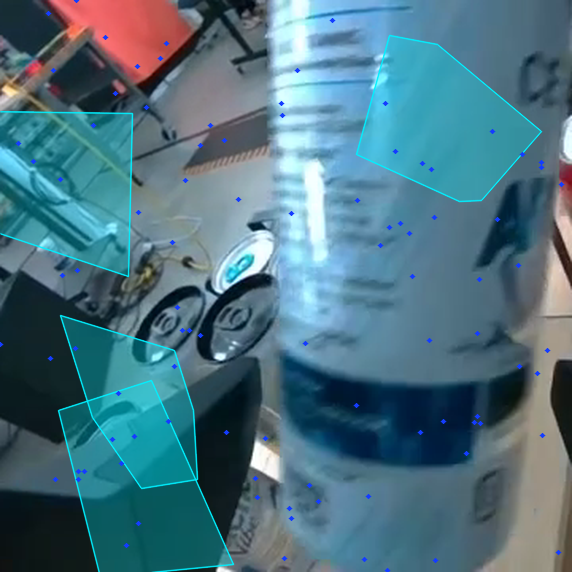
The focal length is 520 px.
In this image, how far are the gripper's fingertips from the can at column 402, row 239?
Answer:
3.6 centimeters
